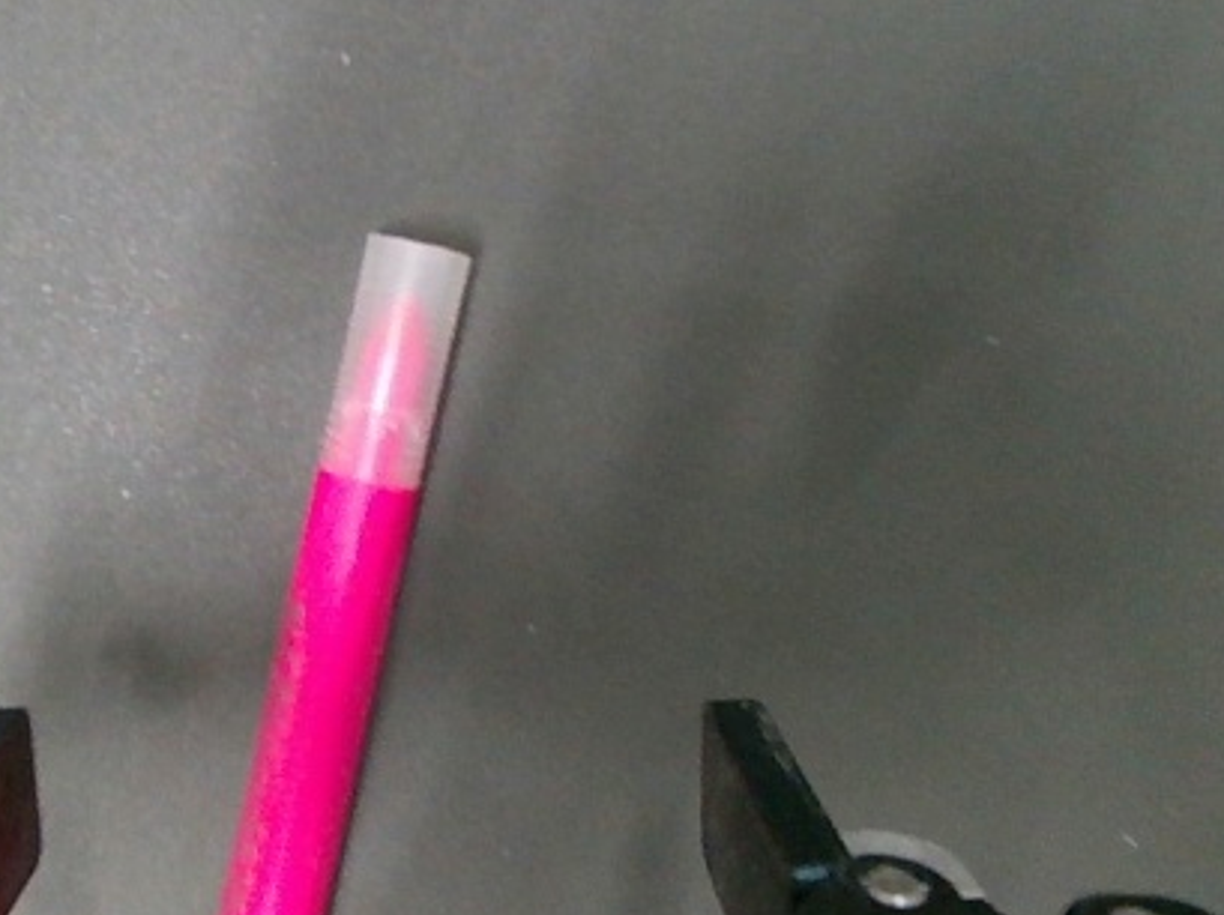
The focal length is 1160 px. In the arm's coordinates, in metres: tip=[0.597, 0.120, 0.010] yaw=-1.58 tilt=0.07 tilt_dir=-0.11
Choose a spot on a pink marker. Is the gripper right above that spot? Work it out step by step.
Pink marker: pixel (333, 674)
Going straight down, the gripper lands at: (378, 749)
Offset right in the picture ≈ -0.005 m
Offset up in the picture ≈ 0.015 m
Picture right, in the arm's axes = (cos(yaw), sin(yaw)) = (cos(-1.58), sin(-1.58)) = (-0.009, -1.000)
Picture up, in the arm's axes = (-sin(yaw), cos(yaw)) = (1.000, -0.009)
Move = offset right * picture right + offset up * picture up = -0.005 * (-0.009, -1.000) + 0.015 * (1.000, -0.009) = (0.015, 0.005) m
New position = tip + move = (0.597, 0.120) + (0.015, 0.005) = (0.612, 0.125) m
Distance to move = sqrt(0.015^2 + 0.005^2) = 0.016 m
Lined up (within 0.02 m)? 0.016 < 0.02, so yes
